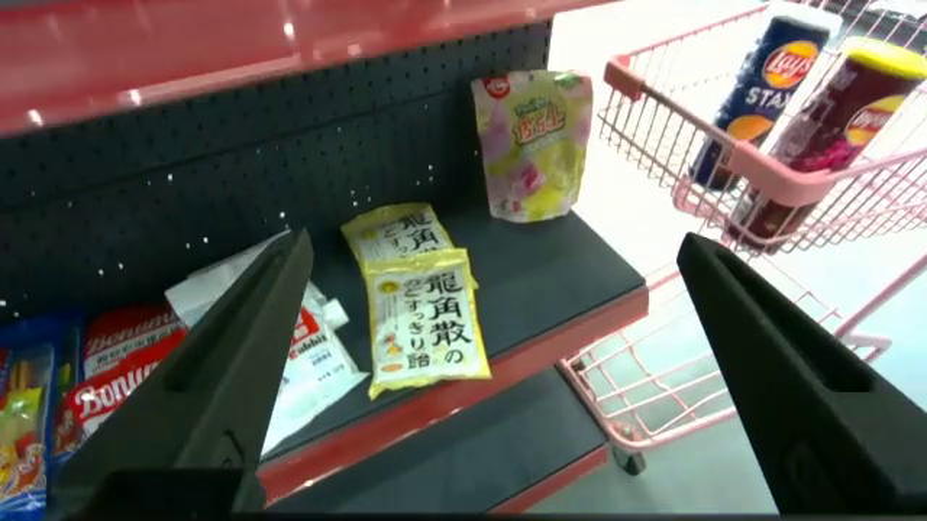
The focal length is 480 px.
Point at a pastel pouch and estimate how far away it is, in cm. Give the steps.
Position in the image: (532, 145)
Endpoints: (531, 70), (531, 222)
Apparent size = 222 - 70 = 152 px
Physical size ≈ 20.2 cm
Depth = focal length * physical size / apparent size = 480 * 20.2 / 152 = 63.8 cm
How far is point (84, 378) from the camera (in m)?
0.51
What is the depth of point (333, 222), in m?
0.67
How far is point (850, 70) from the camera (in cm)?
40.3
